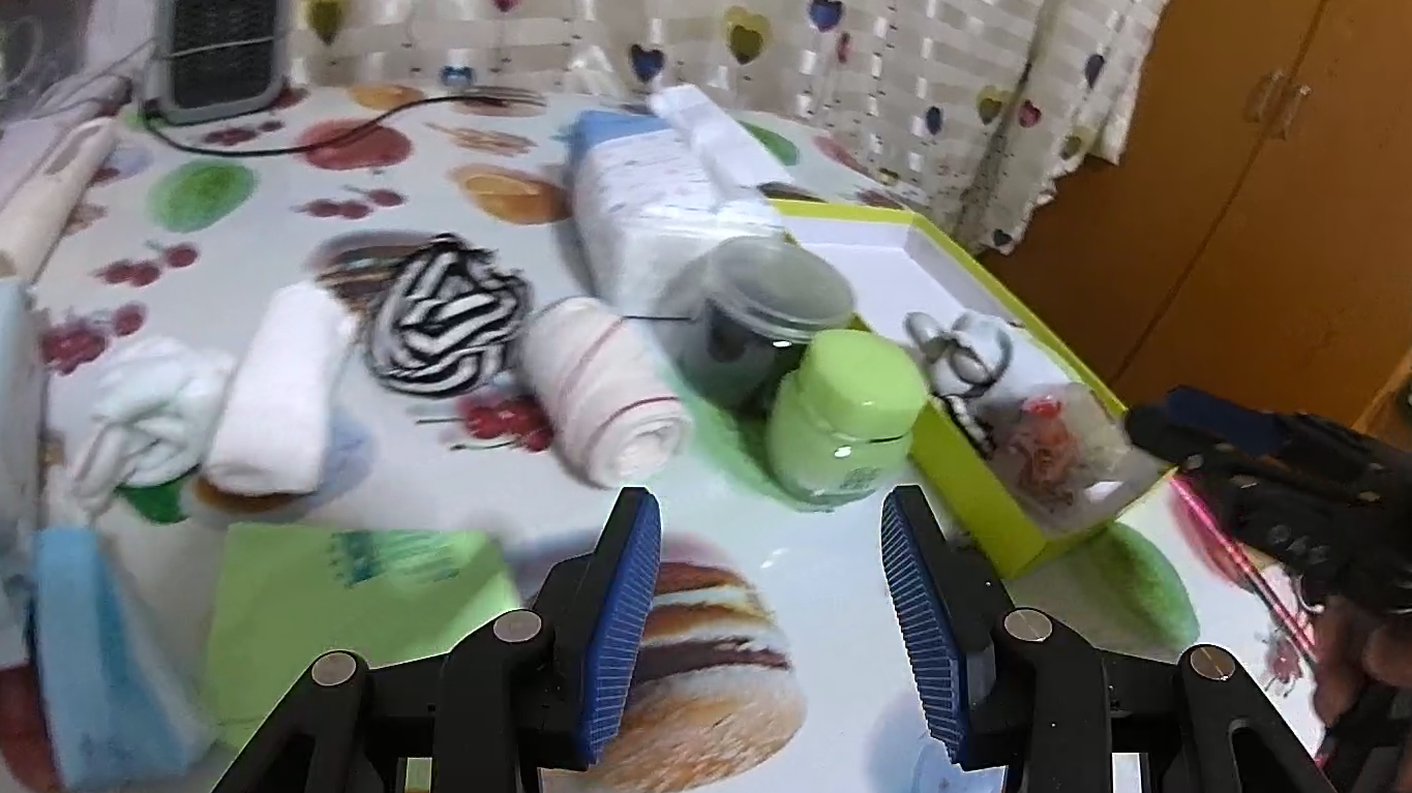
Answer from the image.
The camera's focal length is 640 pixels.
the green packet is the destination; in depth from the camera, the tissue pack goes closer
toward the tissue pack, the camera-relative depth direction for the plain white roll: farther
Carrying the green-lidded jar to the green packet means a horizontal move to the left in the frame.
